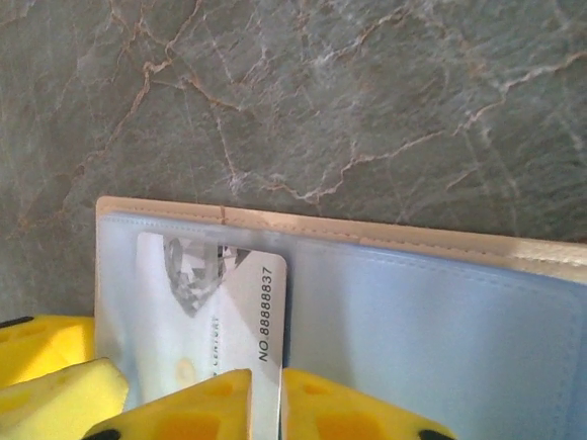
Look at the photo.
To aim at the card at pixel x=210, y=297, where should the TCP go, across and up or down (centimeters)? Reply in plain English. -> Needs 1.6 centimetres left and 1.1 centimetres up to point at the card.
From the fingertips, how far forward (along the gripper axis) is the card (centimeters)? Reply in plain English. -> The card is 2.1 centimetres ahead.
